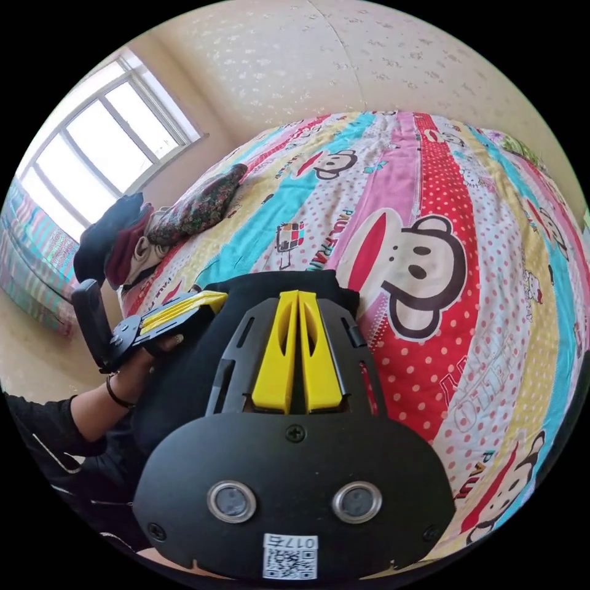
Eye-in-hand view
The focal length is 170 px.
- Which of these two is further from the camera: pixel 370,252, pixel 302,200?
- Pixel 302,200.
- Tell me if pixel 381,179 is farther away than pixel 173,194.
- No.
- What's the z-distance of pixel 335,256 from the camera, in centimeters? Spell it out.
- Twenty-five centimetres.
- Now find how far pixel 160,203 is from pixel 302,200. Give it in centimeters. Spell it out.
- One hundred forty centimetres.
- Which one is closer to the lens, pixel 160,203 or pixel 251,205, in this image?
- Pixel 251,205.
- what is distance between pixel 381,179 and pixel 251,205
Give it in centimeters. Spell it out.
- Thirty-one centimetres.
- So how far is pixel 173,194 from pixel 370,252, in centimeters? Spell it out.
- One hundred fifty-nine centimetres.
